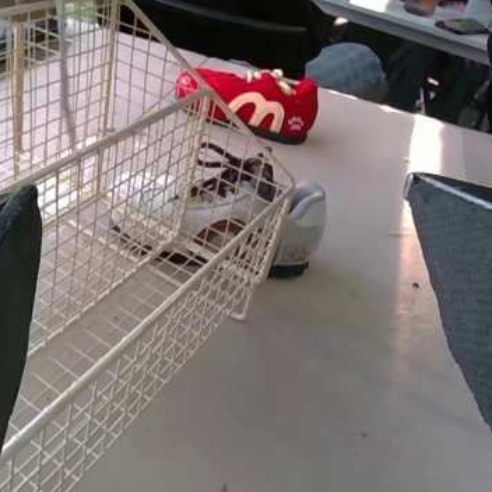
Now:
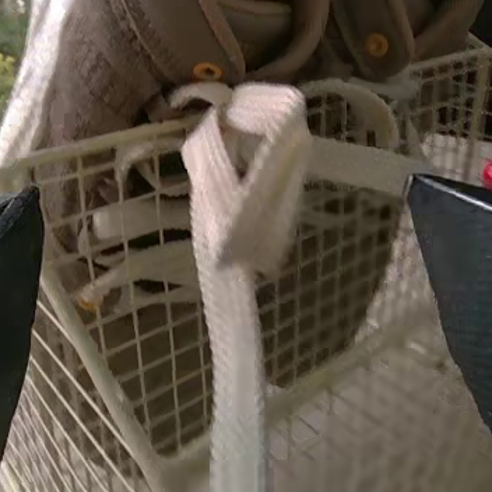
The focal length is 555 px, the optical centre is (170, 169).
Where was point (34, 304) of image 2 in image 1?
on the gripper
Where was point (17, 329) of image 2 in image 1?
on the gripper
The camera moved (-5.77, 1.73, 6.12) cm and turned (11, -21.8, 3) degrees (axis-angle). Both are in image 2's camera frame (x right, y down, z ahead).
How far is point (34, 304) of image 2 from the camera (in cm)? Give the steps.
Same point in image 1: it moves with the camera, so can't triangulate
Estimated depth ≈ 9.1 cm
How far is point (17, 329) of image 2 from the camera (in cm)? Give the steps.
Same point in image 1: it moves with the camera, so can't triangulate
Estimated depth ≈ 8.1 cm
